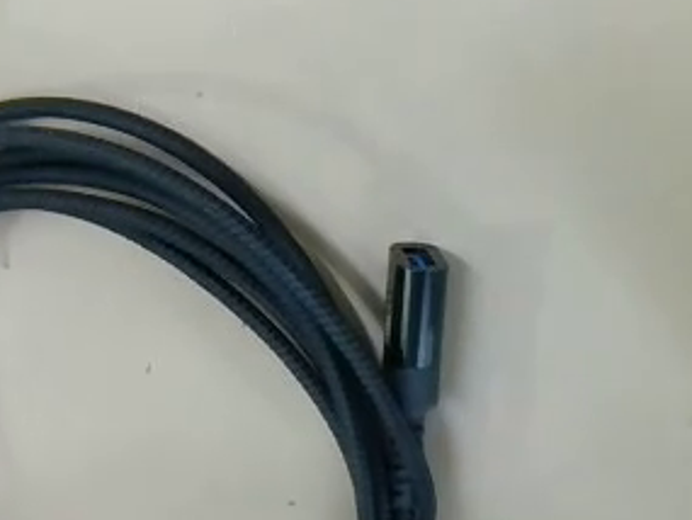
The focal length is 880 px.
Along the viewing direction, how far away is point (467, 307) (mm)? Roughly 179 mm from the viewpoint.
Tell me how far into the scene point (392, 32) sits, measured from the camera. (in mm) Looks like 167 mm.
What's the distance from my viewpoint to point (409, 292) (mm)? Its depth is about 168 mm.
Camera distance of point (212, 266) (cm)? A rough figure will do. It's about 18 cm away.
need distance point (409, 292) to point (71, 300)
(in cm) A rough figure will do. I'd say 8 cm.
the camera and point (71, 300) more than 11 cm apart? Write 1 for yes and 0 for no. 1
